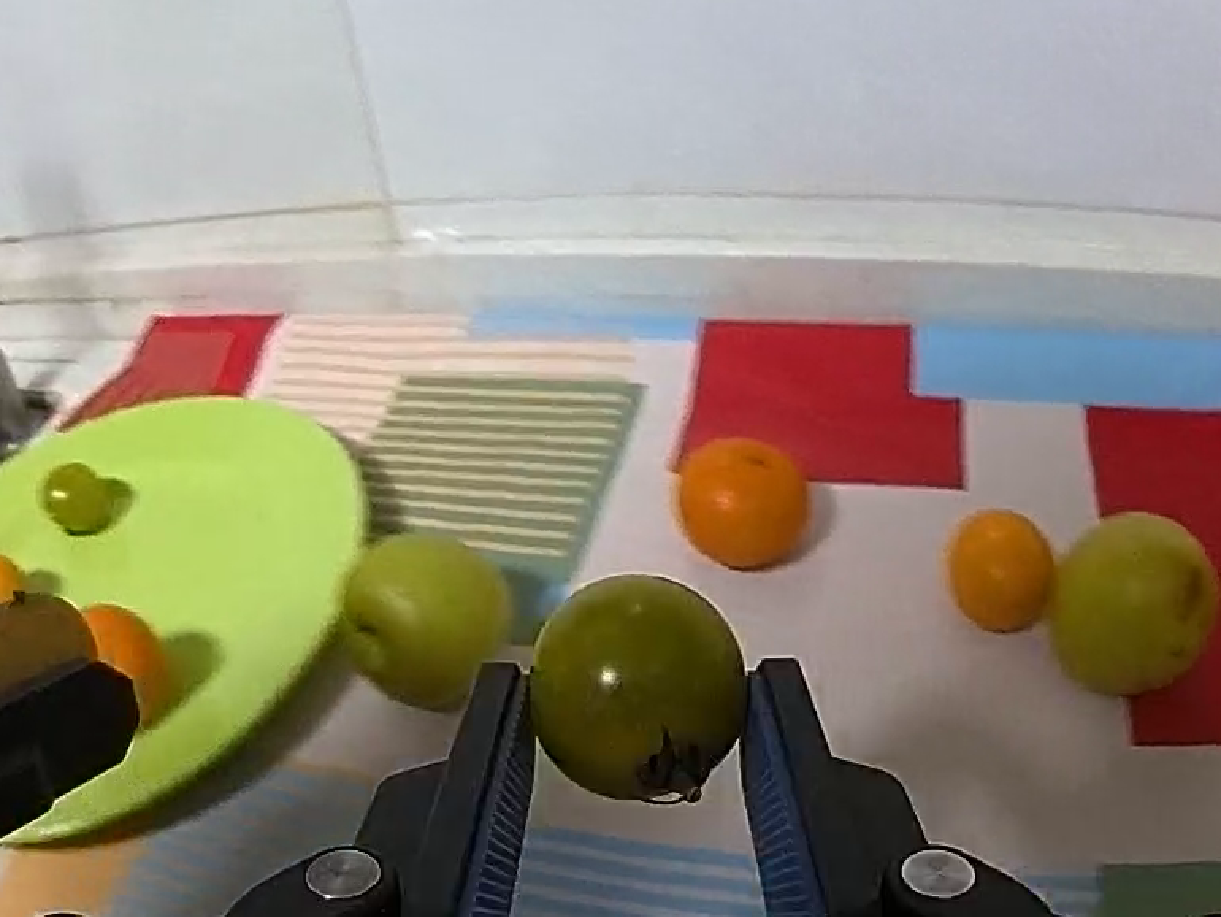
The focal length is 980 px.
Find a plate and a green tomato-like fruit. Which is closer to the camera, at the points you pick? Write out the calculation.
Plate: at (243, 478), depth ≈ 35.7 cm
Green tomato-like fruit: at (635, 703), depth ≈ 10.8 cm
Depths: 10.8 < 35.7
Closer to the camera: green tomato-like fruit
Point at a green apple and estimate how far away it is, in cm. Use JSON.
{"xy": [428, 616], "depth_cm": 25.1}
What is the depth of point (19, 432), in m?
0.45
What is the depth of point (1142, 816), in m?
0.21
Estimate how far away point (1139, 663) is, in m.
0.23
